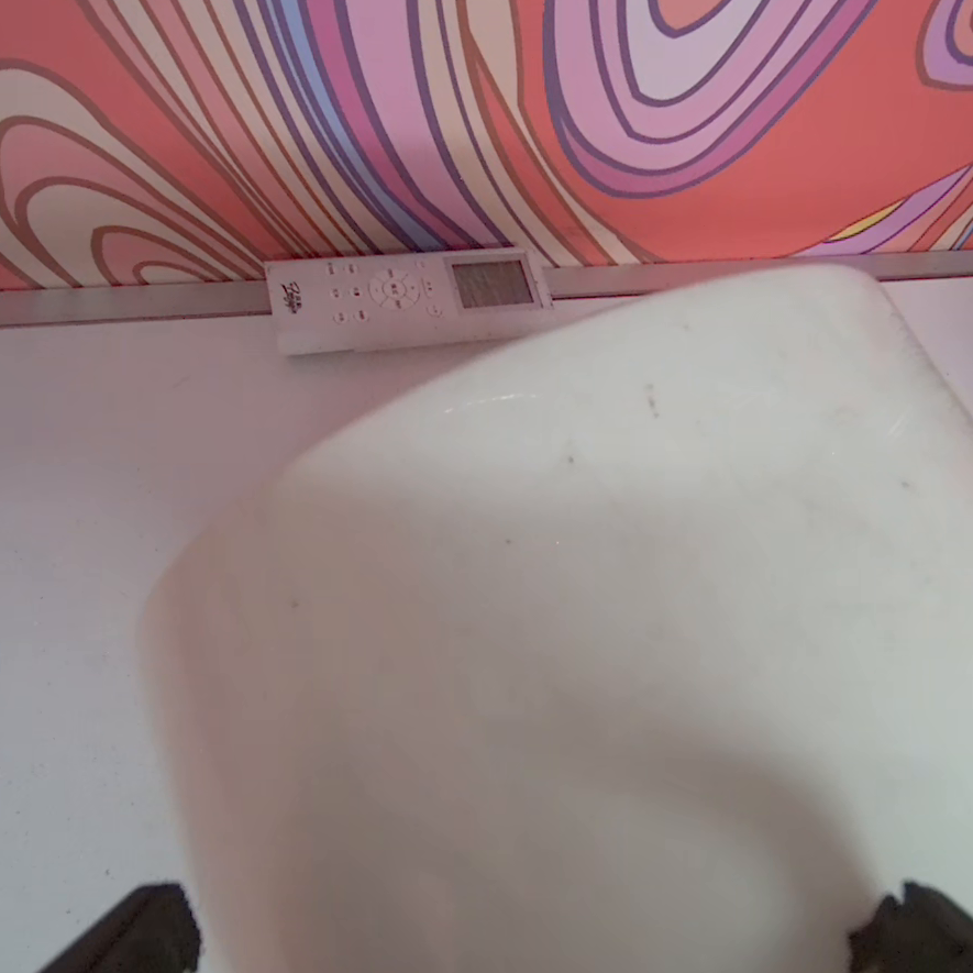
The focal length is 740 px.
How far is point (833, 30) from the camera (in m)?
0.38
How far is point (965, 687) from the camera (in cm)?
11.5
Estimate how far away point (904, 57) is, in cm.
40.8
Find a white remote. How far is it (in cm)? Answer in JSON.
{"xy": [382, 301], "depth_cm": 39.5}
